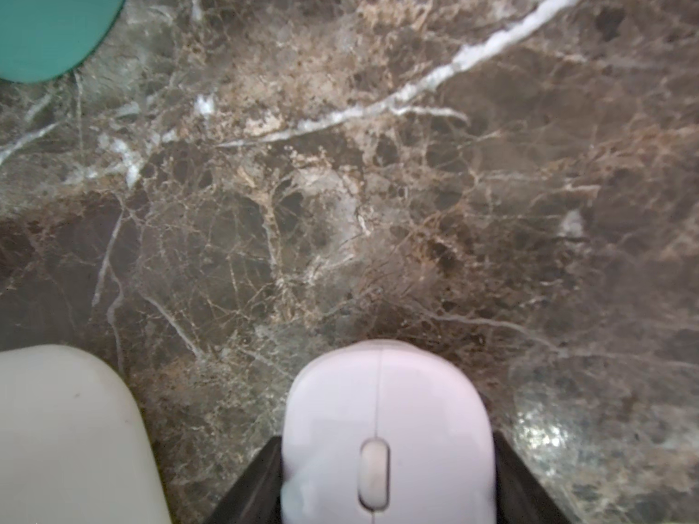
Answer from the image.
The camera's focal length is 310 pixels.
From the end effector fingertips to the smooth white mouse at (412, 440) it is 0.025 m.
